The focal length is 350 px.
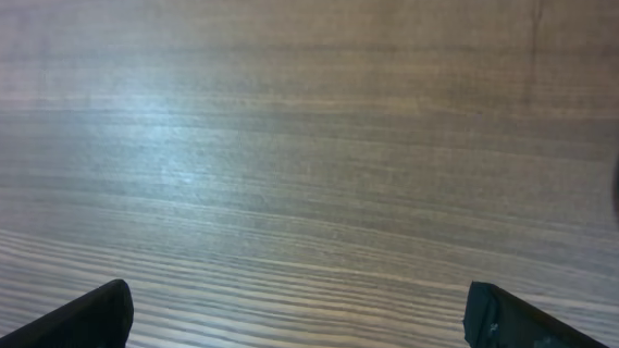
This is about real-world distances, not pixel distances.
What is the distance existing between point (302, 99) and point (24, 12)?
1.066 feet

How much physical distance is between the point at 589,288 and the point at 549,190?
0.214 feet

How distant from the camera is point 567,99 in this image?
0.791 ft

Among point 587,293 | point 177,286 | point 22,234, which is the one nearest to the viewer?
point 587,293

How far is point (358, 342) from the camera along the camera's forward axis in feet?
0.830

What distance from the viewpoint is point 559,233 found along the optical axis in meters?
0.233

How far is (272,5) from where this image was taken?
0.299 metres

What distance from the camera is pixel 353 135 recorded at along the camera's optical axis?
27.1cm

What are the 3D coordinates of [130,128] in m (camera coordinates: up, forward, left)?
(0.041, 0.315, 0.163)

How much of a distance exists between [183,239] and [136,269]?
1.99 inches

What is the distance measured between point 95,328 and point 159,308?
0.238 meters

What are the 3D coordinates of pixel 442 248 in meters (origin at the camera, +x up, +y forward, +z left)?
(-0.052, 0.248, -0.093)

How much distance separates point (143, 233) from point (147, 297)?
2.10 inches

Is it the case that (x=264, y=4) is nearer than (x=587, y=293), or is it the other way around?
(x=587, y=293)

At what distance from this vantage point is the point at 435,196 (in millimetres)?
253

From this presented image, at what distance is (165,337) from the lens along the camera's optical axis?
285 mm

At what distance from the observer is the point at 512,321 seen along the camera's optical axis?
0.078m

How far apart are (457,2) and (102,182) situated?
333 mm

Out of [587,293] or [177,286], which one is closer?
[587,293]

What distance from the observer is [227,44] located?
0.303m

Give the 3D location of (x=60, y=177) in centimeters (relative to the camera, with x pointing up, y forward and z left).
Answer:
(-0.4, 32.6, 23.5)

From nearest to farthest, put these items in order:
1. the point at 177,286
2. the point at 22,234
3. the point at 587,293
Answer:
1. the point at 587,293
2. the point at 177,286
3. the point at 22,234

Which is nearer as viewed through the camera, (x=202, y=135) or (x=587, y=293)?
(x=587, y=293)
